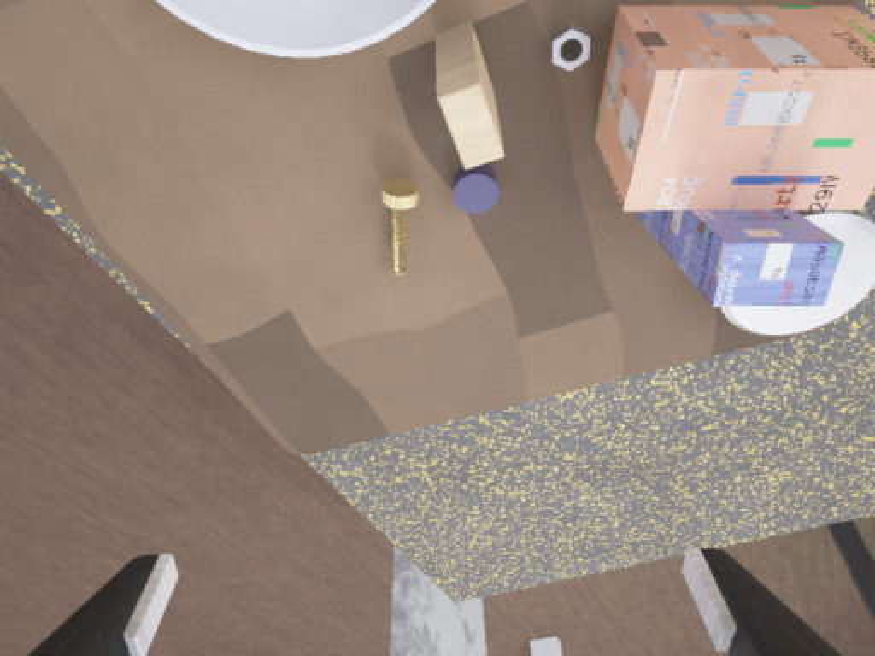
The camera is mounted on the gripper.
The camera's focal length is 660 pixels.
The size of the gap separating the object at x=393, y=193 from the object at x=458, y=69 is 4.7 centimeters.
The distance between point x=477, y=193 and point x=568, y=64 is 7.5 centimeters.
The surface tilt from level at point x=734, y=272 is 15°.
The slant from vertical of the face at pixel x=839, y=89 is 90°.
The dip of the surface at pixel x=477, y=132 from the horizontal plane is 0°.
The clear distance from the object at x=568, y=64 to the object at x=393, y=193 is 8.8 centimeters.
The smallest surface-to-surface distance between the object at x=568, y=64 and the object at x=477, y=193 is 6.1 centimeters.
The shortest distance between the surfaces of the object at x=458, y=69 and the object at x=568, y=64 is 2.9 centimeters.
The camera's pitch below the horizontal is 46°.
